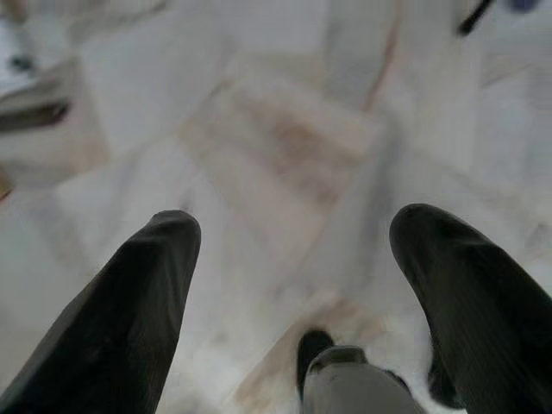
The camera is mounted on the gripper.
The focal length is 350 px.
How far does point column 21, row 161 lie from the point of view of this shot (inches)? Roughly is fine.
around 31 inches
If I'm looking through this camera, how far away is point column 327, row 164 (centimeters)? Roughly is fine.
around 68 centimeters
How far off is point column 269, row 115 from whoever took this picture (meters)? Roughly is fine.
around 0.73 meters
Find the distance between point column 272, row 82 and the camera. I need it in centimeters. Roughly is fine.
around 77 centimeters
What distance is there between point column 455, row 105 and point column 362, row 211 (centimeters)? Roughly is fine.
around 35 centimeters
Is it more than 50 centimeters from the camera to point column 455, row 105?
yep
